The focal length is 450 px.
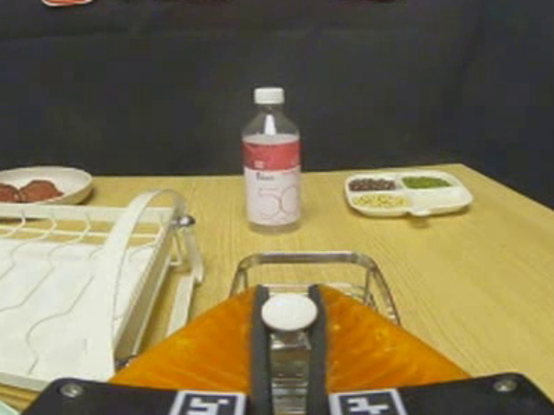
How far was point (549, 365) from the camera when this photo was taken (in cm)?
24.5

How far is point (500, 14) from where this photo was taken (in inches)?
25.40

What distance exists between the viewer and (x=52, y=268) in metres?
0.377

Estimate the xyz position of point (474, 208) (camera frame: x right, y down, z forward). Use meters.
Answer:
(0.251, 0.010, 0.544)

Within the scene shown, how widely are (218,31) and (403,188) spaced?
1.328ft

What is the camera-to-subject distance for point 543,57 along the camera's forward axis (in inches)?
25.99

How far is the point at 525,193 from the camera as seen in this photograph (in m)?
0.756

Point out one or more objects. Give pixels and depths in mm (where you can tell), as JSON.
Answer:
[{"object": "clear bottle", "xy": [270, 161]}, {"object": "divided snack tray", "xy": [410, 190], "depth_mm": 574}, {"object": "small wire basket", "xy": [315, 261]}, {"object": "spoon", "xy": [289, 314]}]

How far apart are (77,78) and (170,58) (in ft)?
0.571

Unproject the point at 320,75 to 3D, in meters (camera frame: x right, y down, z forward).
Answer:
(0.071, -0.243, 0.703)

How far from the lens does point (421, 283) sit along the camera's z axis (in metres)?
0.376

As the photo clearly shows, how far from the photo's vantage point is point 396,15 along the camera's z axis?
66.5 centimetres

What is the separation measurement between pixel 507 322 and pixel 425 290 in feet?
0.268

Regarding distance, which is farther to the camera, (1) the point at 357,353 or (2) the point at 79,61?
(2) the point at 79,61

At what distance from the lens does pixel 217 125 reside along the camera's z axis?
0.733 meters

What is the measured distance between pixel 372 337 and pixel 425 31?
0.711 metres

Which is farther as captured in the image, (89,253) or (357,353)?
(89,253)

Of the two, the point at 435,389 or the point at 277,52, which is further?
the point at 277,52
